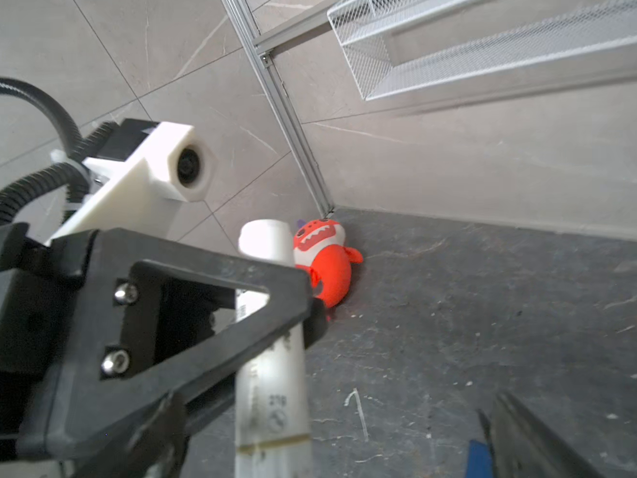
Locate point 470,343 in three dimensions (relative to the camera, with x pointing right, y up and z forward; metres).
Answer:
(0.211, -0.134, 0.442)

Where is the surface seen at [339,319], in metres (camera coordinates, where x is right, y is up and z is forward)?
(0.040, -0.132, 0.586)

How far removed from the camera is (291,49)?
70.5cm

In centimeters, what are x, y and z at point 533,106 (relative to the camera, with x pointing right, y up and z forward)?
(32.4, 18.7, 45.6)

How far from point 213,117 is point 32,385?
0.70 meters

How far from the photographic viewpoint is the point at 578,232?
49.3cm

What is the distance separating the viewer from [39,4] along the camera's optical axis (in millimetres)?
531

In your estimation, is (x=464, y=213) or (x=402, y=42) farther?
(x=464, y=213)

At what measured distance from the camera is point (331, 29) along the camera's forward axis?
61.1 centimetres

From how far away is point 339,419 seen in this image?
45.0cm

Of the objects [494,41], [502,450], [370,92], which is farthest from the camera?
[370,92]

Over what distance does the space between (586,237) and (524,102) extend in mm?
220

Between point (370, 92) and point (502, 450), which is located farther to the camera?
point (370, 92)

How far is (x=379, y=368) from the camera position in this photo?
479 millimetres

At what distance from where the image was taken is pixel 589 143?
435mm

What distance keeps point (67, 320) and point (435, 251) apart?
577mm

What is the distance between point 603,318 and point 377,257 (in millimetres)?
370

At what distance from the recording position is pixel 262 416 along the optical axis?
0.357 feet

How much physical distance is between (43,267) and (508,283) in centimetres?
53.3

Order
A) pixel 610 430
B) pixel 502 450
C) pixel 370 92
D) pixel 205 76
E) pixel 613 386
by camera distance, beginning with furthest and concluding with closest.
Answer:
1. pixel 205 76
2. pixel 370 92
3. pixel 613 386
4. pixel 610 430
5. pixel 502 450

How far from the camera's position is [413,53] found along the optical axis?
1.731 feet

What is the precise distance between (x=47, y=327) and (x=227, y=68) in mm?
747

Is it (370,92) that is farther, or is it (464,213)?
(464,213)
